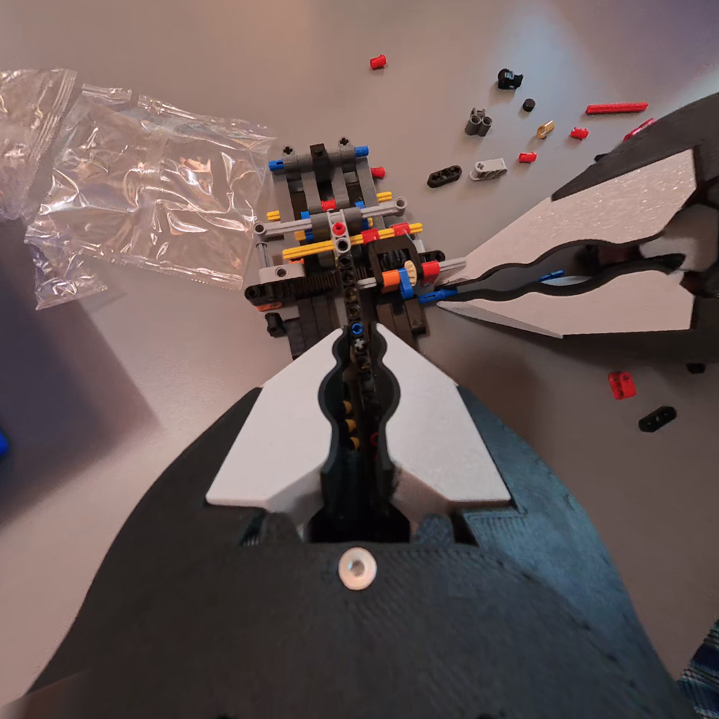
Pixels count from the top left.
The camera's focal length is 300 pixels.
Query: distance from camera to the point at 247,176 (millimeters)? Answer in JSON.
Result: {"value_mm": 178}
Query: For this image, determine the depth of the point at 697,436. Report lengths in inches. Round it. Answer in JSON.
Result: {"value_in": 7}
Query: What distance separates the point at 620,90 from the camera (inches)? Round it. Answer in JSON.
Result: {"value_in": 9}
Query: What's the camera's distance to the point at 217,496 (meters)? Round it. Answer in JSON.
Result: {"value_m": 0.06}
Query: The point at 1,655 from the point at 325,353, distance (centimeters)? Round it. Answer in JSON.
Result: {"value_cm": 19}
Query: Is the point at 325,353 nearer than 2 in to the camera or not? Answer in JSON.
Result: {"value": false}
